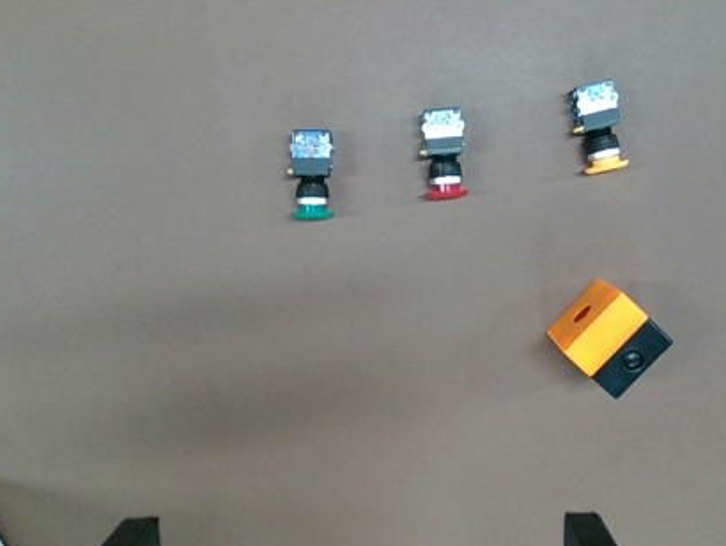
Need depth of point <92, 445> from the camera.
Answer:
0.688m
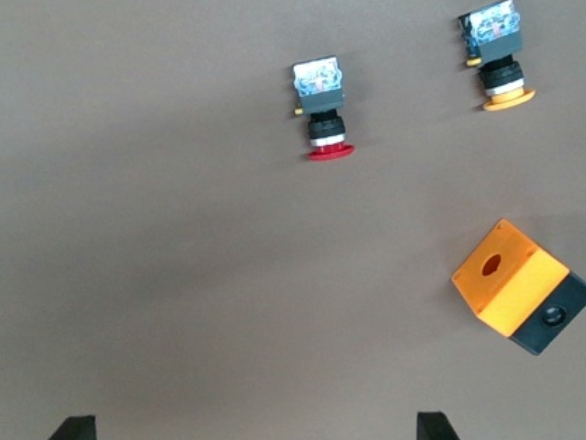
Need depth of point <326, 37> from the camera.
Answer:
0.424m
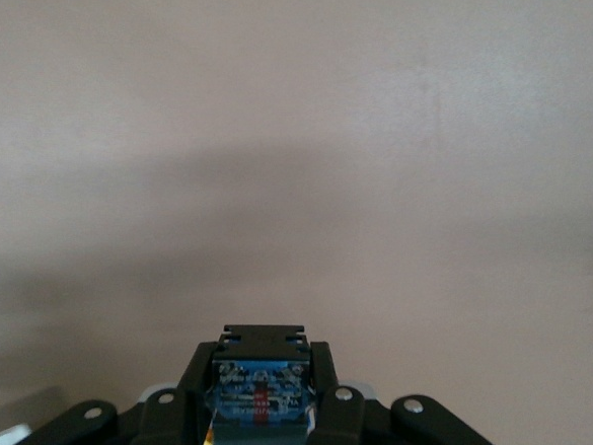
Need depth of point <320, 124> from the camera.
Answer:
0.349m
